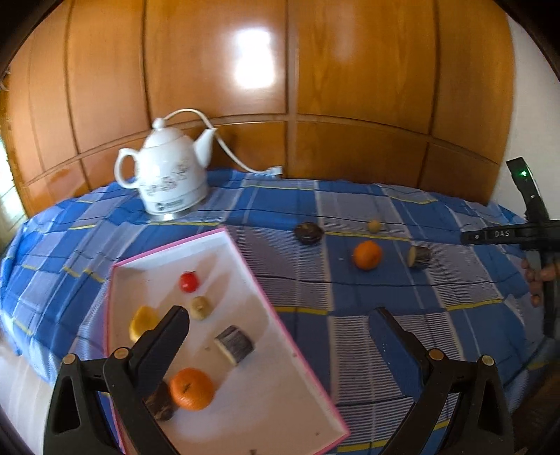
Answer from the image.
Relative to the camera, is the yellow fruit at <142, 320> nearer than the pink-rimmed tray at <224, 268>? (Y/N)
Y
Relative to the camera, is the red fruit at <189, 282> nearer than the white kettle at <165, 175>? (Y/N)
Y
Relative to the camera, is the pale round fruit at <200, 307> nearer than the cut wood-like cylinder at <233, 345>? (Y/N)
N
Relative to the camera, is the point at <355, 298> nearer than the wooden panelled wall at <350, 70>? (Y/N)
Y
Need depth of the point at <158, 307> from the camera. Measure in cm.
Maybe 22.9 centimetres.
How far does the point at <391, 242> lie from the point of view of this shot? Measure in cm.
It's roughly 33.6 centimetres from the lens.
